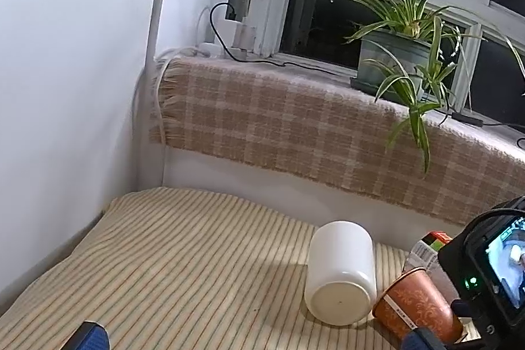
If air were blown at the orange cup at (x=411, y=304) from the outside inward toward the photo's middle, which way would the orange cup at (x=411, y=304) be pushed, right or left?
[1] right
[2] left
2
If the camera had to face away from the orange cup at (x=411, y=304), which way would it rotate, left or right?
[1] left
[2] right
1
